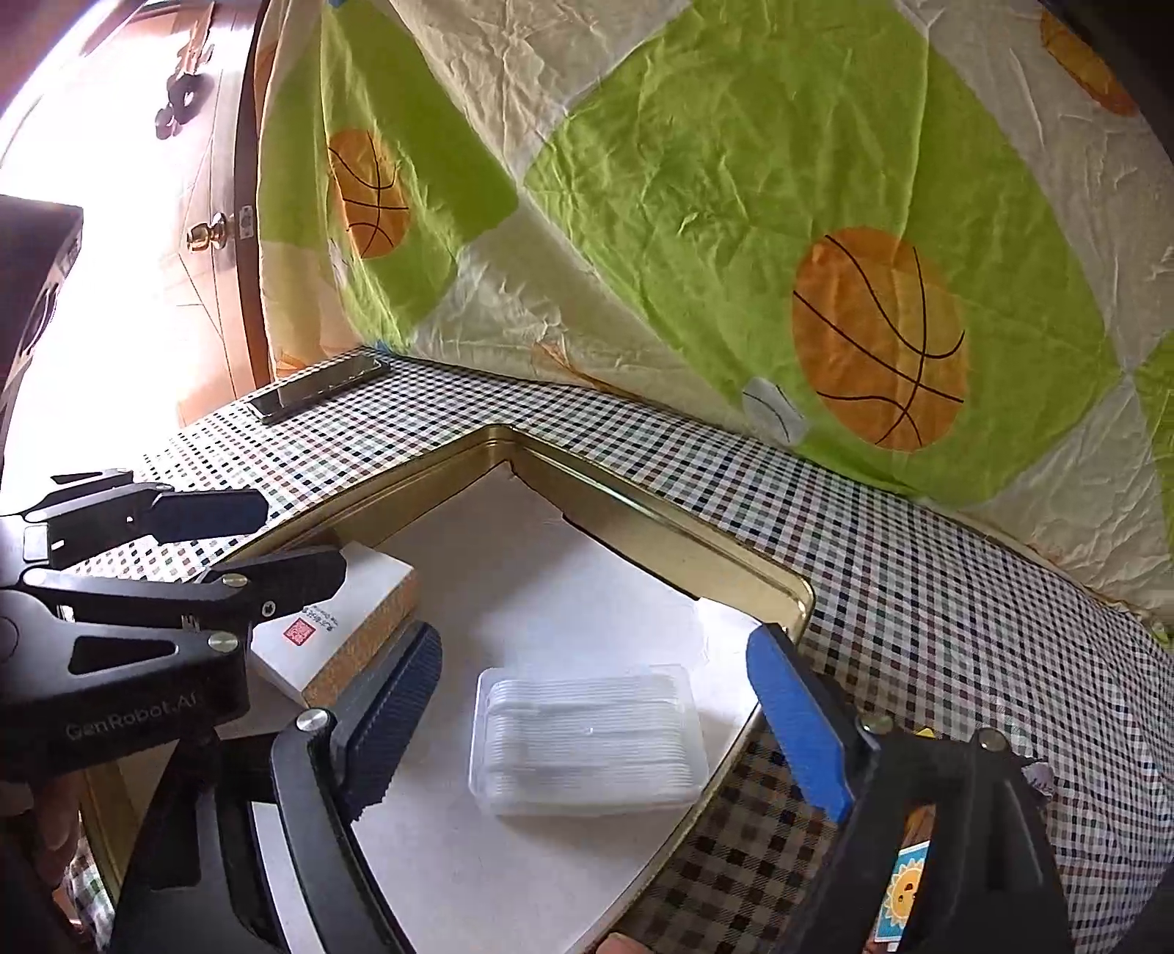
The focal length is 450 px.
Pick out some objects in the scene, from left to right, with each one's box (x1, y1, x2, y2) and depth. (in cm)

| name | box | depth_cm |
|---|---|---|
| gold metal tray | [84, 425, 814, 950] | 22.3 |
| black smartphone | [247, 353, 390, 424] | 36.5 |
| white cardboard box | [251, 542, 418, 706] | 14.2 |
| clear plastic case | [469, 666, 708, 815] | 14.2 |

